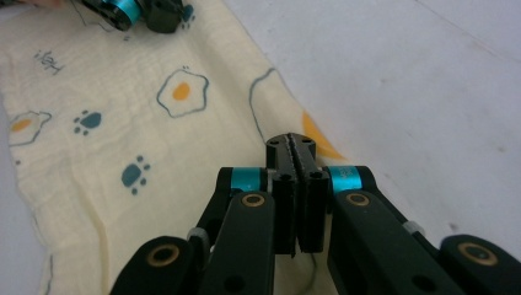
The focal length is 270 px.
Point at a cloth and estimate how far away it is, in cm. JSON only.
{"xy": [144, 107], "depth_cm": 14.6}
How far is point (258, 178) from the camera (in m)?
0.082
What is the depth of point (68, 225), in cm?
12.8
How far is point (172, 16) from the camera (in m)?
0.150
